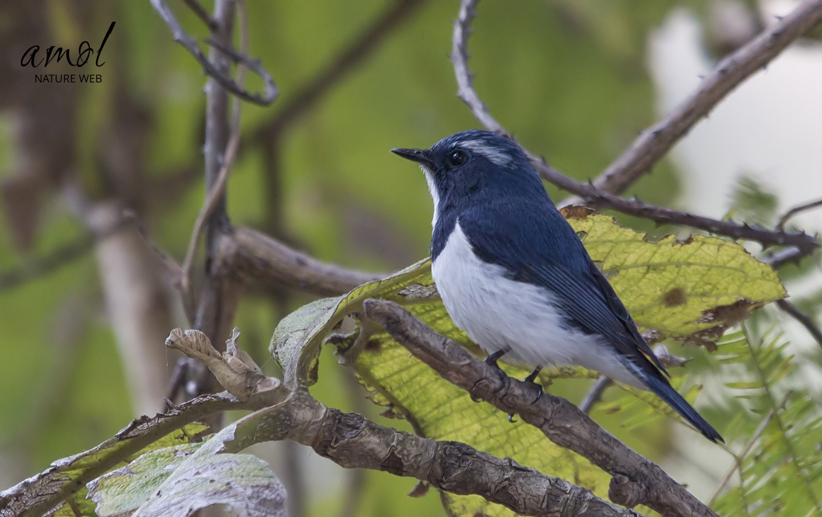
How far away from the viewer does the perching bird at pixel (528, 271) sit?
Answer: 31.2 centimeters
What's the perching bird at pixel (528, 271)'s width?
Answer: 3.7 centimeters
